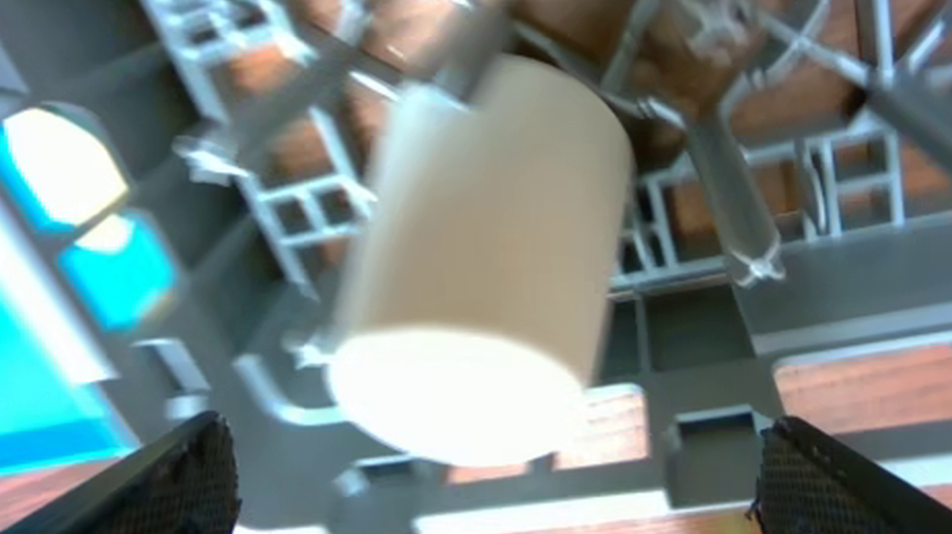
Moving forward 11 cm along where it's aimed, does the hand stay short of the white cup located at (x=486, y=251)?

No

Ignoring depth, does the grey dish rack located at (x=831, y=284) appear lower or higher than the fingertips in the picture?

Higher

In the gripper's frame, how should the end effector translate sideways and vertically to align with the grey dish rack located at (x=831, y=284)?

10.2 cm right, 3.5 cm down

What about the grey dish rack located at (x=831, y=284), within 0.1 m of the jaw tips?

No

